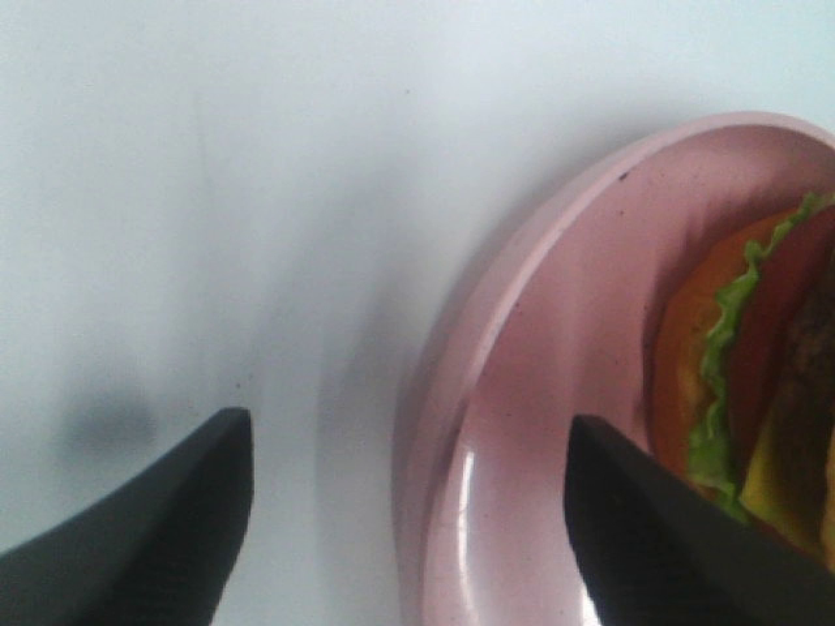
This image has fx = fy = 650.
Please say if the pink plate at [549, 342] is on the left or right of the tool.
Right.
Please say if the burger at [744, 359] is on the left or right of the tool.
Right.
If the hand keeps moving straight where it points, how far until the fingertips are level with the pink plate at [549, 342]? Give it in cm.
4.2 cm.
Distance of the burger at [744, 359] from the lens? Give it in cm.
14.6 cm.
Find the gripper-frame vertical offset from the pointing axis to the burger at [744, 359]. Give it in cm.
0.6 cm up.
